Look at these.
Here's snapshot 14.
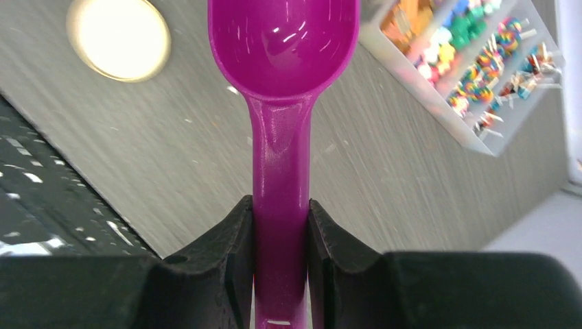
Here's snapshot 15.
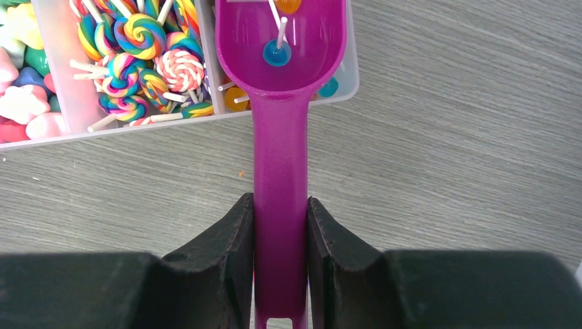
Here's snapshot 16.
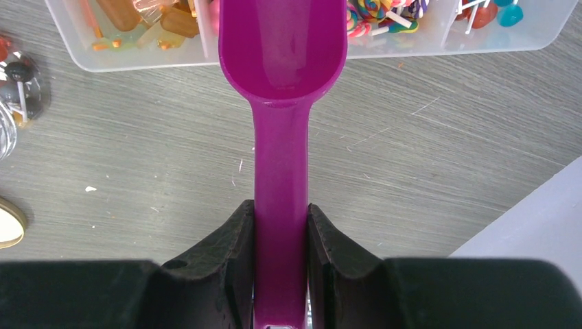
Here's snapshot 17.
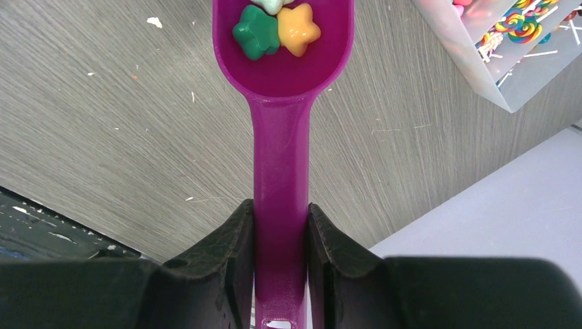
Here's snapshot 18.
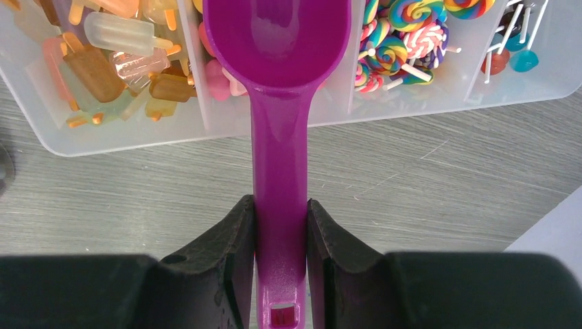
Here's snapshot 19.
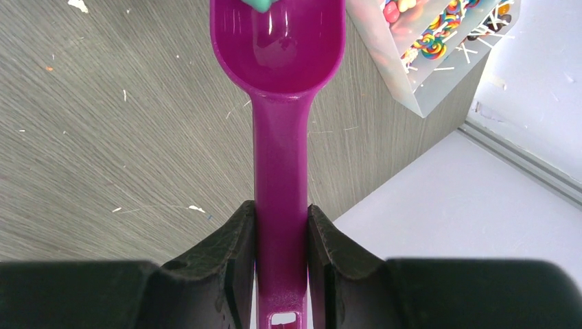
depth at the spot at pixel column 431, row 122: 57.6 centimetres
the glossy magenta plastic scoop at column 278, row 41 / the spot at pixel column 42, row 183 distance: 22.9 centimetres
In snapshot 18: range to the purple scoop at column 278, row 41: 10.2 centimetres
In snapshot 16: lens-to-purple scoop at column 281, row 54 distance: 12.2 centimetres
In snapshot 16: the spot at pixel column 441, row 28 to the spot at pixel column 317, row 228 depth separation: 8.4 centimetres
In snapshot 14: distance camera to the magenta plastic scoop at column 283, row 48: 11.8 centimetres
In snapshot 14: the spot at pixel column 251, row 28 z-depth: 11.6 centimetres
